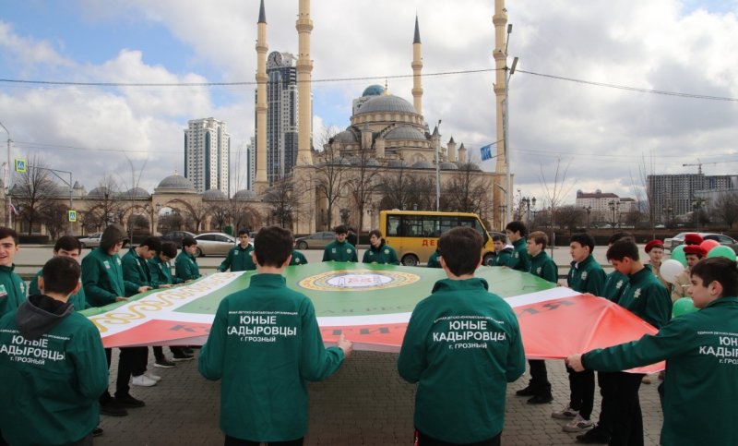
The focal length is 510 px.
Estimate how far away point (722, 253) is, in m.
6.270
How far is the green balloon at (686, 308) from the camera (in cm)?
526.2
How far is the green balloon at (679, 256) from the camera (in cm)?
766.8
